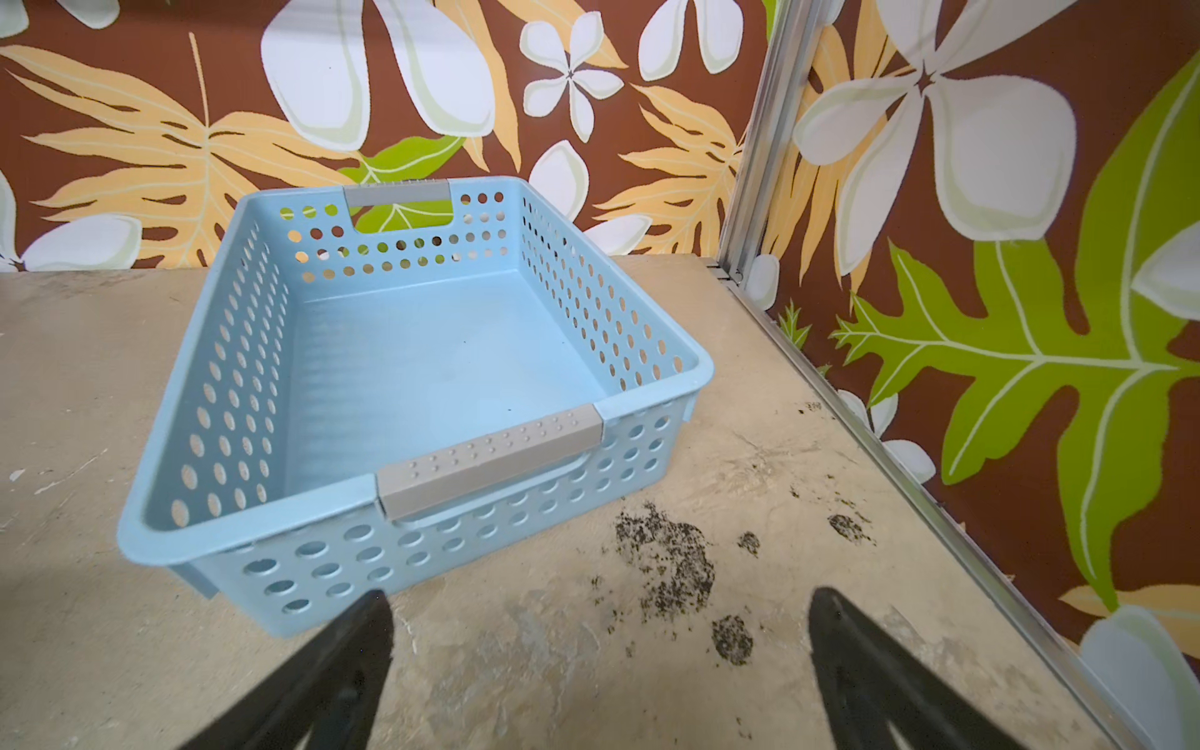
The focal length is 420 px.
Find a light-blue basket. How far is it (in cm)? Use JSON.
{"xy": [385, 355], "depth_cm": 30.5}
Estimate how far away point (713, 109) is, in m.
0.441
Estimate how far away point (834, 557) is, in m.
0.221
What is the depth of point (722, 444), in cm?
27.3
